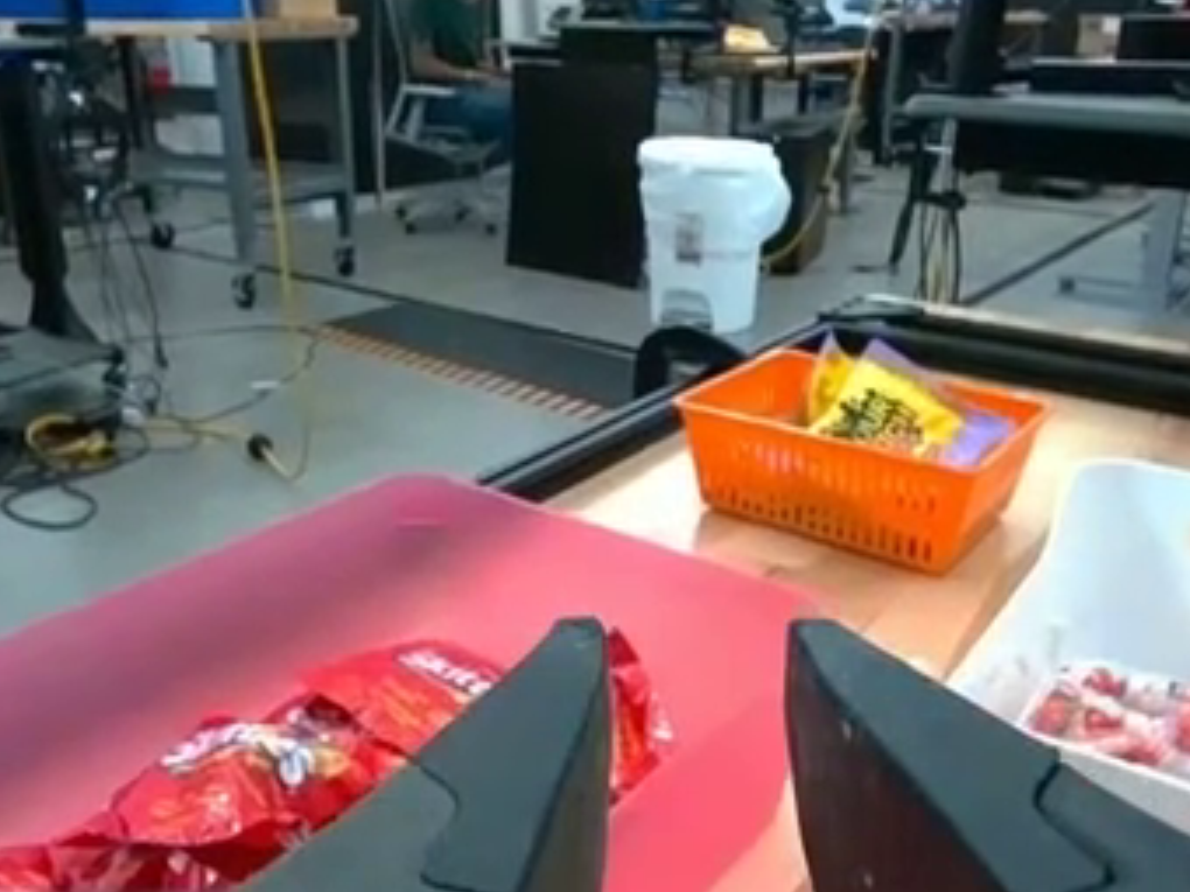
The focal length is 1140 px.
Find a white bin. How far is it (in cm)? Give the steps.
Pixel: (715, 194)
Opposite edges: (645, 236), (768, 236)
Span in the image = 768 - 645 = 123 px
True span ≈ 41.8 cm
Distance = focal length · true span / span in the image = 1140 · 41.8 / 123 = 387.4 cm
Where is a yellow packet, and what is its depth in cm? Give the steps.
Pixel: (887, 411)
Opposite edges: (836, 395), (962, 426)
Span in the image = √((962 - 836)² + (426 - 395)²) = 130 px
True span ≈ 5.9 cm
Distance = focal length · true span / span in the image = 1140 · 5.9 / 130 = 51.7 cm
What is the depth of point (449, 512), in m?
0.432
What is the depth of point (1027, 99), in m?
1.089
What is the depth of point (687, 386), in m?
0.696
